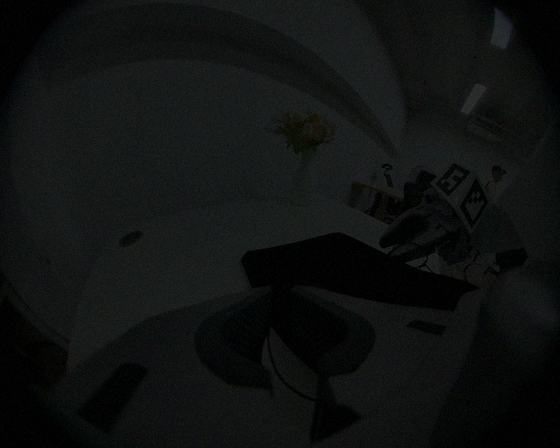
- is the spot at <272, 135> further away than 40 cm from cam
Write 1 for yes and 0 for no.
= 1
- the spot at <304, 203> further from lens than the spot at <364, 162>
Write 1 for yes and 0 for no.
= 0
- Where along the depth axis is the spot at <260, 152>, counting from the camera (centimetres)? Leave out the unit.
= 62
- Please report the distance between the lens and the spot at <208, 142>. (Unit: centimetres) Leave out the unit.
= 45
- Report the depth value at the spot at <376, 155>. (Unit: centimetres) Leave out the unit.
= 169
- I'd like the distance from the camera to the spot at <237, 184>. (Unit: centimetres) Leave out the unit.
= 62
